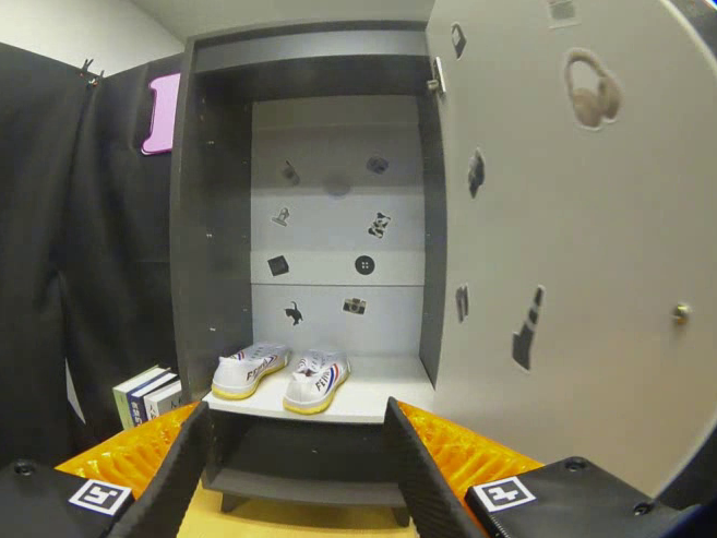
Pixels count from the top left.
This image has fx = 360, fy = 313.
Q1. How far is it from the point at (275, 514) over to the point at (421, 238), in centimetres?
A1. about 65.4 centimetres

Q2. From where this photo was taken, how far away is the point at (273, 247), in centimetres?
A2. about 69.0 centimetres

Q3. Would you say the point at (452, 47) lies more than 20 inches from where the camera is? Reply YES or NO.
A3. NO

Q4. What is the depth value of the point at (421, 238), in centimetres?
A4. about 68.7 centimetres

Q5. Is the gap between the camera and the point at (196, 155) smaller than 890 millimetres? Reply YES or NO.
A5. YES

